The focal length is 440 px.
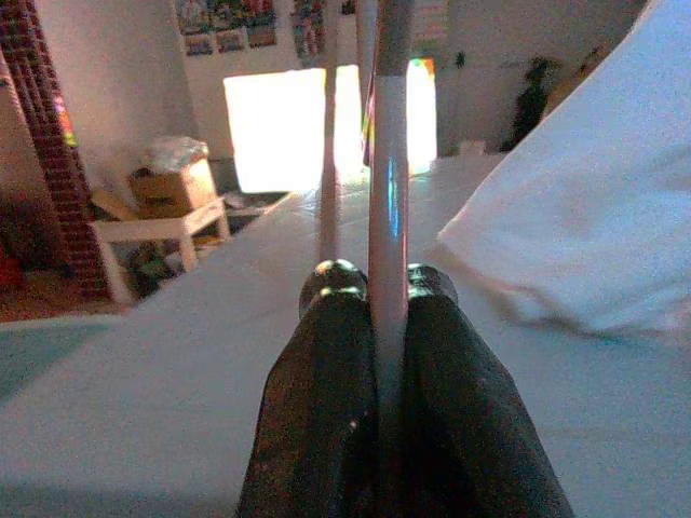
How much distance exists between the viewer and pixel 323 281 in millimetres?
81

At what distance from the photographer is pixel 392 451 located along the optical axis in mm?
67

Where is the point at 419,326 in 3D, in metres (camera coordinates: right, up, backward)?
(0.011, -0.011, -0.070)

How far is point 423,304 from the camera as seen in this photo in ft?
0.241

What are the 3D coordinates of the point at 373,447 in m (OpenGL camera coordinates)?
(0.003, -0.027, -0.062)

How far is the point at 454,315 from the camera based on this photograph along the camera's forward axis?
0.071 m

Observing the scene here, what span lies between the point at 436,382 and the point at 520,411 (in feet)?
0.039

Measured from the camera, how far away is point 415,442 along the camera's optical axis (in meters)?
0.064

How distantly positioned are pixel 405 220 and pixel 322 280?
19 millimetres

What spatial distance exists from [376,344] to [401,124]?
38 millimetres

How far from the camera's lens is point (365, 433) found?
2.29 inches

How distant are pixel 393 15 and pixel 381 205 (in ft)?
0.103

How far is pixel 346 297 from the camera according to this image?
75mm

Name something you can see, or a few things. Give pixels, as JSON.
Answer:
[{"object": "thin pink hanger", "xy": [387, 161]}]

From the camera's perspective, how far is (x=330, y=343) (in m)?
0.065
